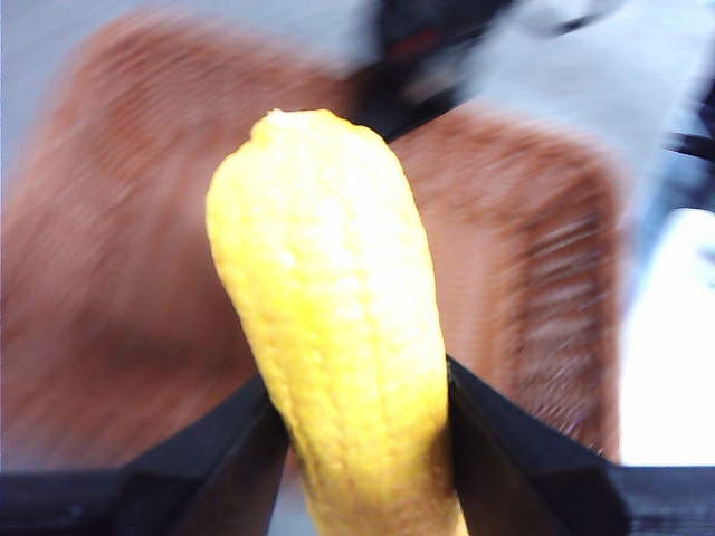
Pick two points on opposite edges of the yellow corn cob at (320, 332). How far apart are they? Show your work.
True size ≈ 3.6 cm
Opposite edges: (250, 346), (437, 309)
Apparent size = sqrt((437 - 250)^2 + (346 - 309)^2) = 191 px
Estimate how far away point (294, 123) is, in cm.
9.0
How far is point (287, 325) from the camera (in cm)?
8.6
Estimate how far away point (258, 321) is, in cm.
8.8
